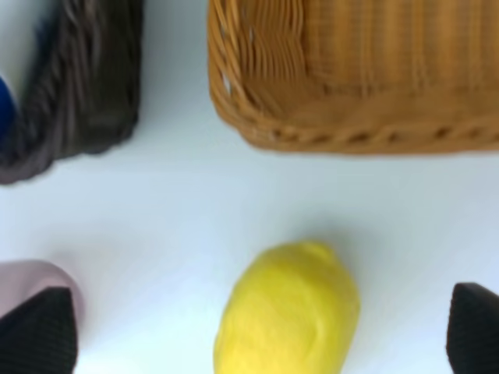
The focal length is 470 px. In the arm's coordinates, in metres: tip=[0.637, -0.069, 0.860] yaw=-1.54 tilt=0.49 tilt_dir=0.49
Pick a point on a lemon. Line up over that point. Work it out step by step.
Lemon: at (288, 312)
Going straight down, the gripper lands at: (302, 271)
Error right in the picture ≈ -0.005 m
Error up in the picture ≈ -0.015 m
Picture right, in the arm's axes = (cos(yaw), sin(yaw)) = (cos(-1.54), sin(-1.54)) = (0.031, -1.000)
Picture up, in the arm's axes = (-sin(yaw), cos(yaw)) = (1.000, 0.031)
Move = error right × picture right + error up × picture up = -0.005 × (0.031, -1.000) + (-0.015) × (1.000, 0.031) = (-0.015, 0.005) m
Goal = tip + move = (0.637, -0.069) + (-0.015, 0.005) = (0.622, -0.064) m
Distance to move = √((-0.015)² + 0.005²) = 0.016 m
Lined up before moving (within 0.02 m)? 0.016 < 0.02, so yes
